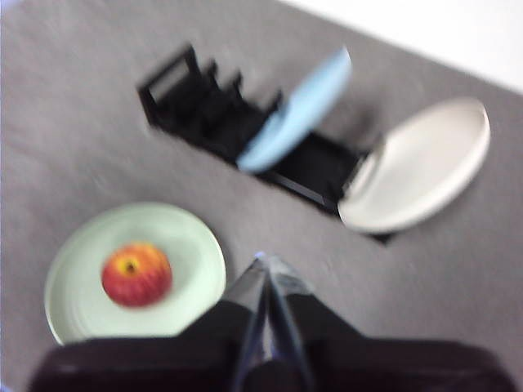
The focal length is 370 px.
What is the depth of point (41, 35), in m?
0.652
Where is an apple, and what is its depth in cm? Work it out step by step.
Pixel: (136, 275)
Edges: (126, 245), (145, 304)
Size in pixels = sqrt((145 - 126)^2 + (304 - 245)^2) = 62 px
Actual size ≈ 6.7 cm
Distance from the camera = focal length * actual size / size in pixels = 370 * 6.7 / 62 = 40.0 cm
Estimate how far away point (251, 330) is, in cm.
8.7
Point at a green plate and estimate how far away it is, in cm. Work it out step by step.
Pixel: (80, 312)
Edges: (47, 277), (224, 264)
Size in pixels = sqrt((224 - 47)^2 + (277 - 264)^2) = 177 px
Actual size ≈ 20.2 cm
Distance from the camera = focal length * actual size / size in pixels = 370 * 20.2 / 177 = 42.2 cm
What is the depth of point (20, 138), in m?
0.541
